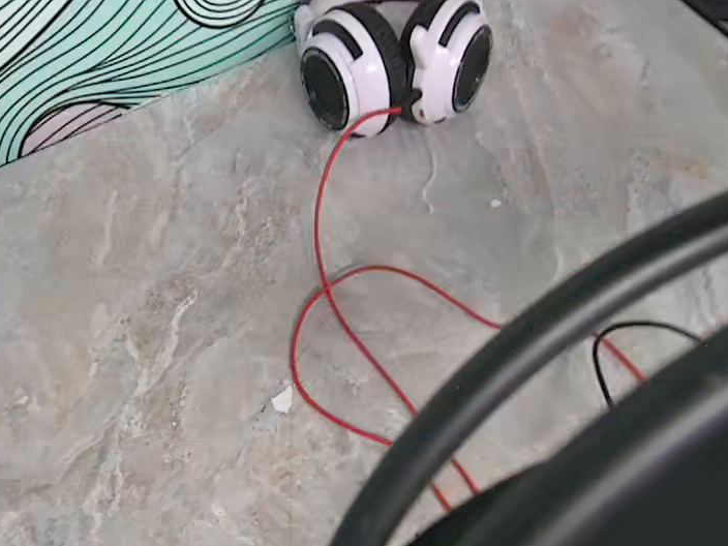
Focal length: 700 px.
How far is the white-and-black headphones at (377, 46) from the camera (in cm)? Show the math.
Physical size ≈ 15.6 cm
Endpoints: (300, 54), (491, 35)
Size in pixels = √((491 - 300)² + (54 - 35)²) = 192 px
Distance = focal length × physical size / size in pixels = 700 × 15.6 / 192 = 56.9 cm
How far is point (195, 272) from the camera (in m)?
0.56
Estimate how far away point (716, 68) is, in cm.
66.1
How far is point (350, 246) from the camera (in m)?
0.57
